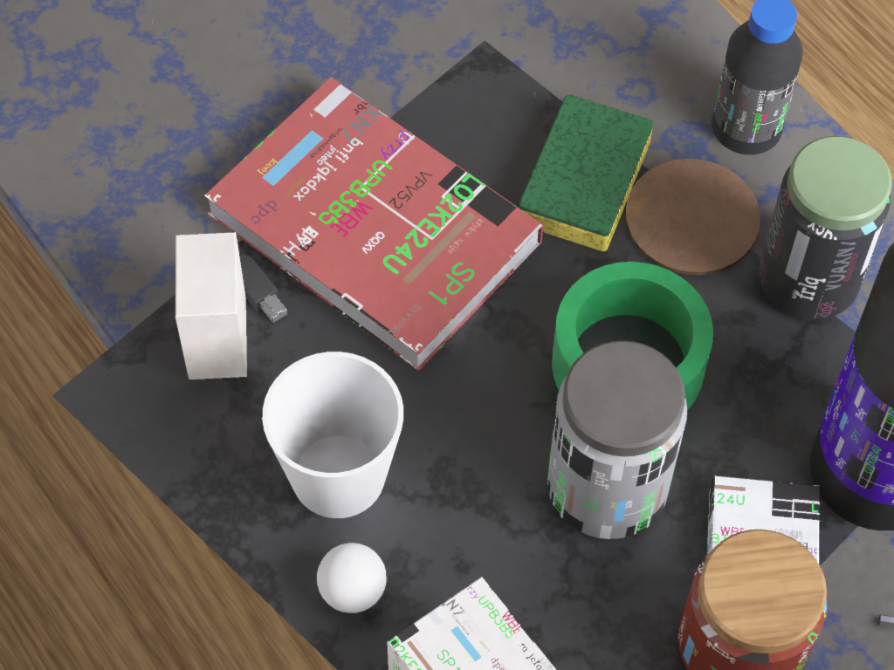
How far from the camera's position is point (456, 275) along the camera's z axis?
136.8 centimetres

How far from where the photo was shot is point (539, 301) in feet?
4.546

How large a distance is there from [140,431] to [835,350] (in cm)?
46.3

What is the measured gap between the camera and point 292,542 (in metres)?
1.298

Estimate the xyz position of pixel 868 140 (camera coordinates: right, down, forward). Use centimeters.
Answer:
(52.0, -24.1, 253.0)

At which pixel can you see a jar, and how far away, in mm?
(753, 605), 1177 mm

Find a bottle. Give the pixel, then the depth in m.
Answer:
(758, 78), 1.369 m

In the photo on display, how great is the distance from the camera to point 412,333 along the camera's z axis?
1.346m

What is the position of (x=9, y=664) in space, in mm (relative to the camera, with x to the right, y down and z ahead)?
(-468, 352, 2189)

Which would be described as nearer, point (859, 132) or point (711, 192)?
point (711, 192)

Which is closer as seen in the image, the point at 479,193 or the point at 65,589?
the point at 479,193

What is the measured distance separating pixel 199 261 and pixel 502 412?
0.726 ft

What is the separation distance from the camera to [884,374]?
115.5 cm

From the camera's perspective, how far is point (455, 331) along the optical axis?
4.503ft

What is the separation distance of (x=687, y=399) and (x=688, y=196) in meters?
0.168

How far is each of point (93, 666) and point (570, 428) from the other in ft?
3.668

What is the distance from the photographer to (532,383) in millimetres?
1355

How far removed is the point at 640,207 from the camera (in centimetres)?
141.8

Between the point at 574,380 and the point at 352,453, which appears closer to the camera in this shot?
the point at 574,380
